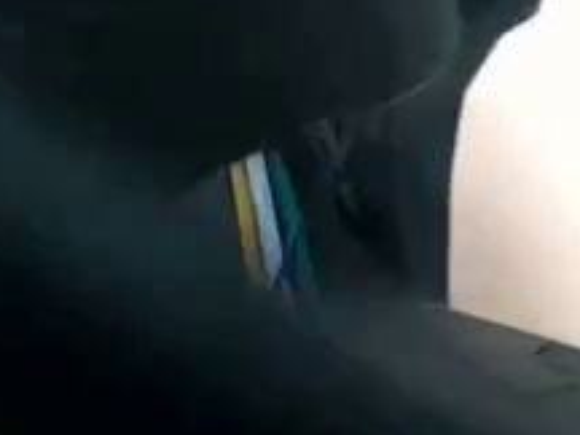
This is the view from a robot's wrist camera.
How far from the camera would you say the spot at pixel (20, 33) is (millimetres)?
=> I'd say 72 millimetres.
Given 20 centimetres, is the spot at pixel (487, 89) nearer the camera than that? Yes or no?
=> No
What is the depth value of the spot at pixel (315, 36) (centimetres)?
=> It's roughly 8.1 centimetres from the lens.
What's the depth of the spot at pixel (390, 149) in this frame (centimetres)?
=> That's 15.5 centimetres.
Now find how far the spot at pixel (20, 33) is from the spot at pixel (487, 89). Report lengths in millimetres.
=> Best guess: 204 millimetres.
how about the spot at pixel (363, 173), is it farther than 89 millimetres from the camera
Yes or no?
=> Yes
